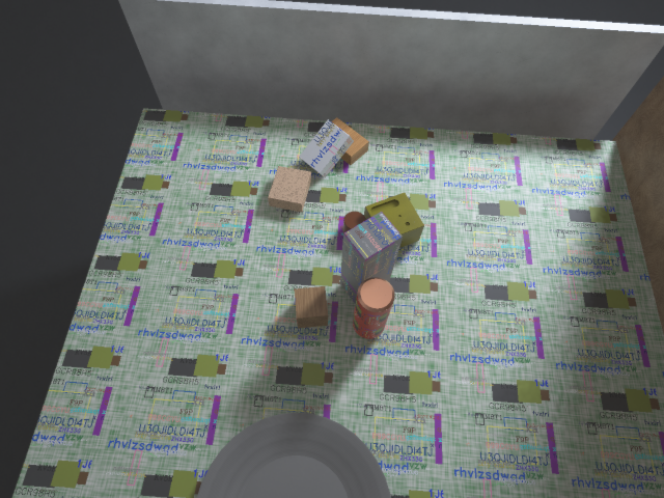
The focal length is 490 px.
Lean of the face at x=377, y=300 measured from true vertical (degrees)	90
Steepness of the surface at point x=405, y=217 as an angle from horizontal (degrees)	1
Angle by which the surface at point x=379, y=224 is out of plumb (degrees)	90
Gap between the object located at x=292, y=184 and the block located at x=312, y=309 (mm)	172
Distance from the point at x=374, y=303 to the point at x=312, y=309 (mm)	123
